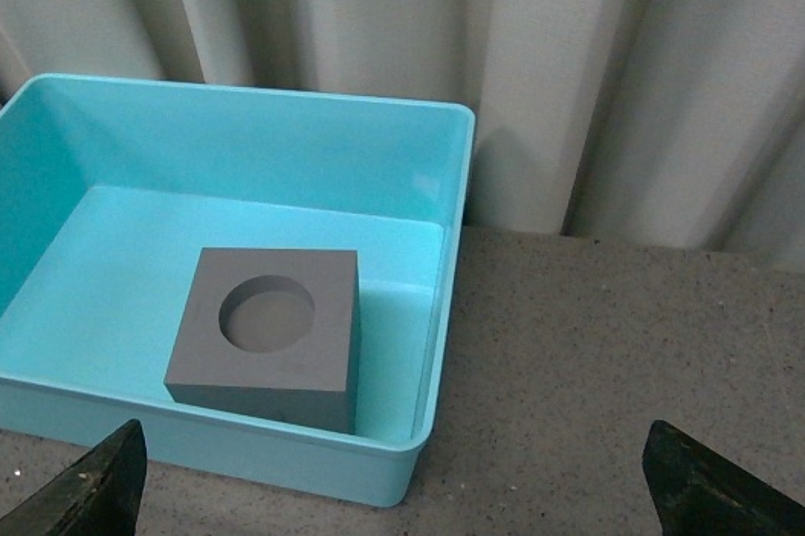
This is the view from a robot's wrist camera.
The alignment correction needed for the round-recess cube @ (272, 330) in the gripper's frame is 39 millimeters to the left and 102 millimeters down.
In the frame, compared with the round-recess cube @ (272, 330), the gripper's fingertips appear lower.
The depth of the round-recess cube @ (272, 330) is 316 millimeters.
